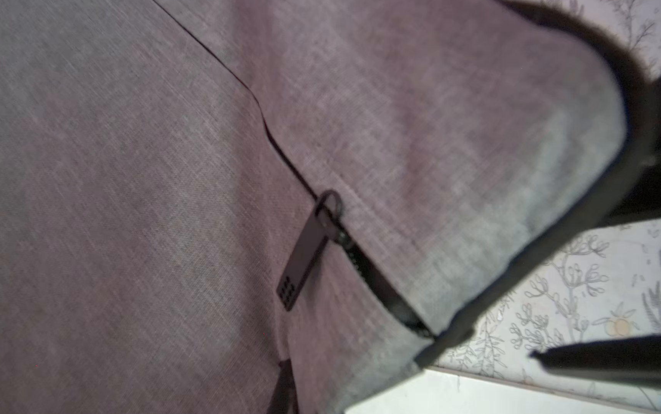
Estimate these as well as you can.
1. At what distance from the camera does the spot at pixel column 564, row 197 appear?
About 0.055 metres.
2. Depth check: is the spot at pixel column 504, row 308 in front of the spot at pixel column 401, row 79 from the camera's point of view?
Nope
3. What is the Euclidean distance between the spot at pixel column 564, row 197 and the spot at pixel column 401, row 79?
I get 0.043 metres.
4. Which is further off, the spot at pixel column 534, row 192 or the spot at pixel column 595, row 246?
The spot at pixel column 595, row 246 is further.
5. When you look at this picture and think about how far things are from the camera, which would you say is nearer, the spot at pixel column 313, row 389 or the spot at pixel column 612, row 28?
The spot at pixel column 313, row 389 is nearer.
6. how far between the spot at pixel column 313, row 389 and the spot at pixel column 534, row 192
They're about 0.070 metres apart.
